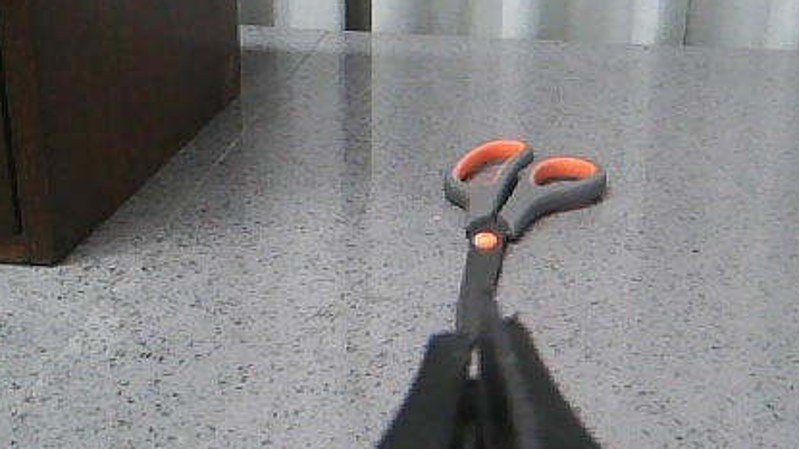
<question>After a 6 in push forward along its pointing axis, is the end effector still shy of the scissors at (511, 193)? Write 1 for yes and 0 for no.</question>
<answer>1</answer>
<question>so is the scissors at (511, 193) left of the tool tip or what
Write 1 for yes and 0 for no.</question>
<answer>0</answer>
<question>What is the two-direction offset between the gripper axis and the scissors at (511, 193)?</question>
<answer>0.7 in to the right, 4.5 in down</answer>
